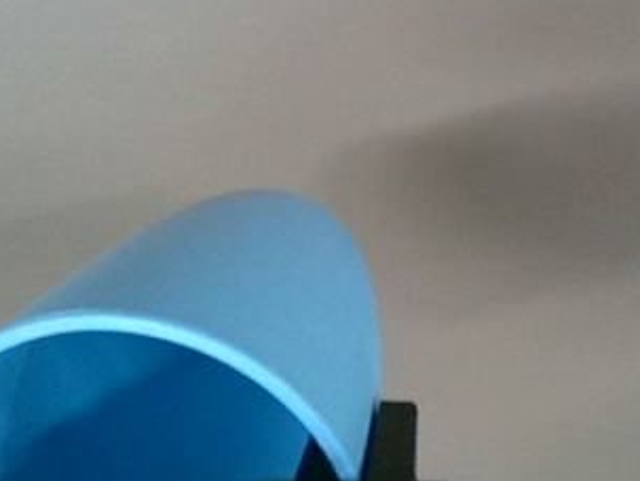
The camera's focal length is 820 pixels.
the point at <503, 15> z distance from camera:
0.32 metres.
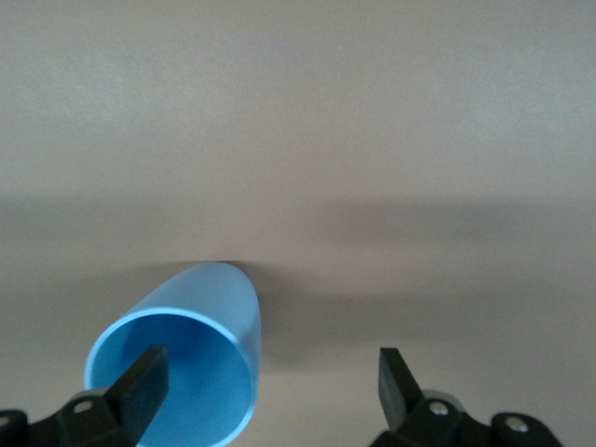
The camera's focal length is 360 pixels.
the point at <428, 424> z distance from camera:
0.10 metres.
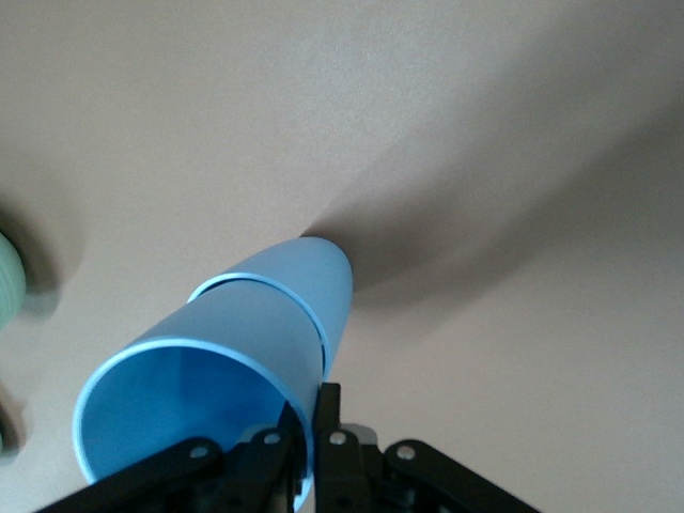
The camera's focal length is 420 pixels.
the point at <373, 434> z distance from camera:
0.13 metres.
